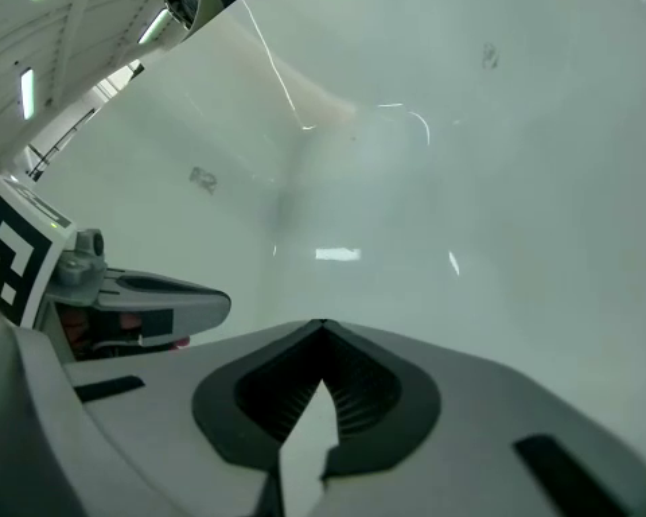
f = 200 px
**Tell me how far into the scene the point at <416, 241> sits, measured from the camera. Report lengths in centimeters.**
31.6 cm

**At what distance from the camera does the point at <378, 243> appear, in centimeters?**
34.8 cm

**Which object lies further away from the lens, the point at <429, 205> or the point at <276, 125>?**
the point at <276, 125>

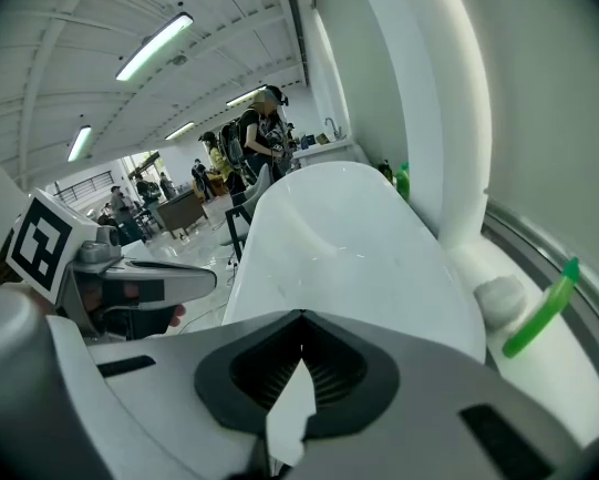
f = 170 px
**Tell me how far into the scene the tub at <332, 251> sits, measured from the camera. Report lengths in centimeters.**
103.3 cm

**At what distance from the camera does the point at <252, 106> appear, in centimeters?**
118.9 cm

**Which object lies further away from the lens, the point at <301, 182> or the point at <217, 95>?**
the point at <217, 95>

